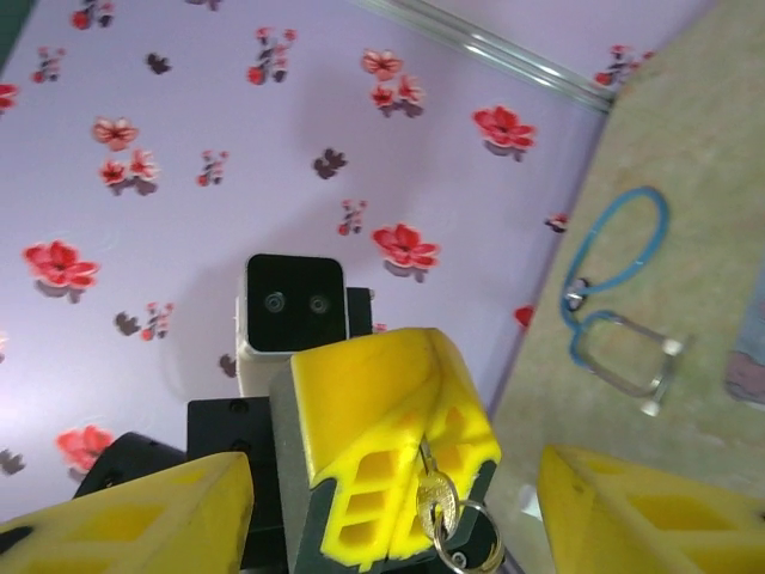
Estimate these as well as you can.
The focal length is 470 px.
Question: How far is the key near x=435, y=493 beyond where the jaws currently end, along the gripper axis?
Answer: 0.7 centimeters

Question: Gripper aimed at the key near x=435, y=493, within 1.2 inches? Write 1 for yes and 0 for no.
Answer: 1

